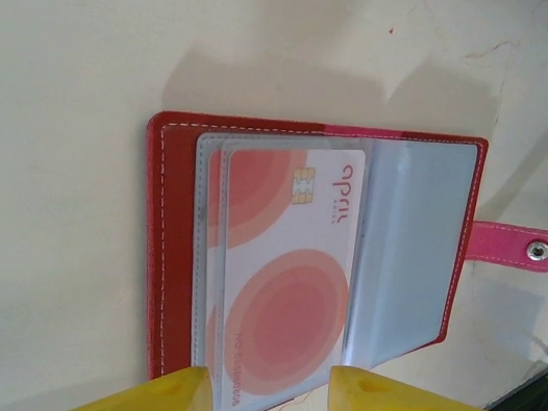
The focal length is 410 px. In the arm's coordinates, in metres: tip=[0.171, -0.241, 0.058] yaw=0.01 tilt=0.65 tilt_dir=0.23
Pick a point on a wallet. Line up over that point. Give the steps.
Wallet: at (309, 248)
Going straight down, the gripper lands at: (200, 326)
Error right in the image ≈ 0.040 m
Error up in the image ≈ 0.016 m
Image right, in the arm's axes = (cos(yaw), sin(yaw)) = (cos(0.01), sin(0.01)) = (1.000, 0.010)
Image up, in the arm's axes = (-sin(yaw), cos(yaw)) = (-0.010, 1.000)
Move = error right × image right + error up × image up = 0.040 × (1.000, 0.010) + 0.016 × (-0.010, 1.000) = (0.040, 0.016) m
Goal = tip + move = (0.171, -0.241) + (0.040, 0.016) = (0.211, -0.225) m
Distance to move = √(0.040² + 0.016²) = 0.043 m
Lined up to begin with (within 0.02 m)? 0.043 ≥ 0.02, so no
